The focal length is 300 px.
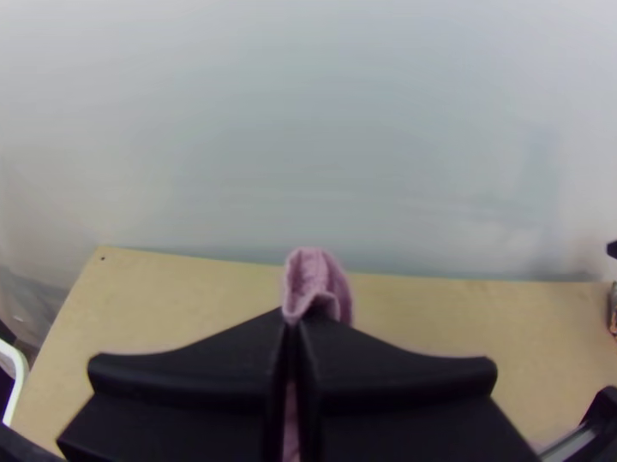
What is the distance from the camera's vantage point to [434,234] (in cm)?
39.7

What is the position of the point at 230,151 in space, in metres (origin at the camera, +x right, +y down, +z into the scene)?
(-0.087, -0.090, 0.319)

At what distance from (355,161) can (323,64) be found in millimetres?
117

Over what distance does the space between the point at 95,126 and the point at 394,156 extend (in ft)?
1.205

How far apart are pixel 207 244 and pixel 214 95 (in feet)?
0.669

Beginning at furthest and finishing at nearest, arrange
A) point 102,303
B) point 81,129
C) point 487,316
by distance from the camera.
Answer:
1. point 487,316
2. point 102,303
3. point 81,129

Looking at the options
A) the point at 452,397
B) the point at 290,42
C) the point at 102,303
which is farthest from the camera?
the point at 102,303

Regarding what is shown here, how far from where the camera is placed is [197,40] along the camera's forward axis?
23.6 cm

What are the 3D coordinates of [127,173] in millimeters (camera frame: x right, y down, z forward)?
(-231, -76, 323)

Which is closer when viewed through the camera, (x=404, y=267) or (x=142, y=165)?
(x=142, y=165)

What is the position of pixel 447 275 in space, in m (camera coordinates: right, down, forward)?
(0.229, 0.072, 0.444)

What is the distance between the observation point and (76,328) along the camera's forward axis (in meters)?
0.272

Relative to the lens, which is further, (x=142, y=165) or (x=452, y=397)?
(x=142, y=165)

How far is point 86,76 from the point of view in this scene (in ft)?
0.770

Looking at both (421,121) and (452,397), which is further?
(421,121)

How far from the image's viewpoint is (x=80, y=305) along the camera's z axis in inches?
11.74

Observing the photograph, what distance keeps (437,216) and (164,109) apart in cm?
36.9

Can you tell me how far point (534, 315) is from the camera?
35.9 cm

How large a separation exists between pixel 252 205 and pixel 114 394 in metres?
0.335

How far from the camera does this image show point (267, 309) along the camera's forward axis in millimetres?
342

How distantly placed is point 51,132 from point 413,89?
45.7 centimetres

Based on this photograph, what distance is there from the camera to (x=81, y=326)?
27.7 centimetres

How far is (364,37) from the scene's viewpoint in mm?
246
